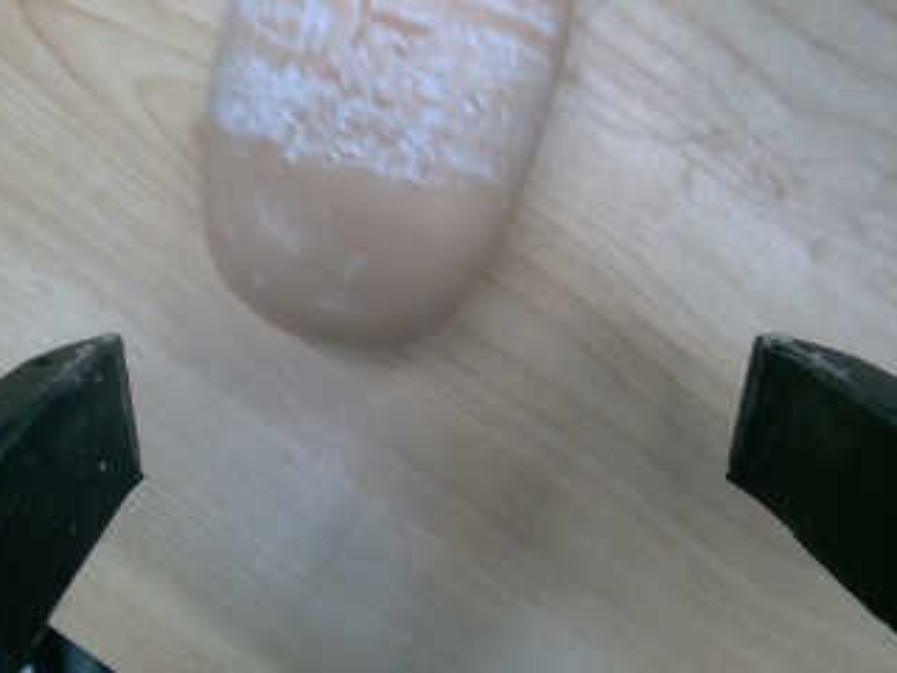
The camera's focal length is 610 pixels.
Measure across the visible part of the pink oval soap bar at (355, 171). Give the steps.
True size ≈ 5.4 cm
Opposite edges: (206, 171), (525, 171)
Size in the image = 525 - 206 = 319 px
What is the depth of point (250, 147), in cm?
9.9
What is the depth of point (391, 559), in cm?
13.6
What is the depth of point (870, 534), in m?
0.069
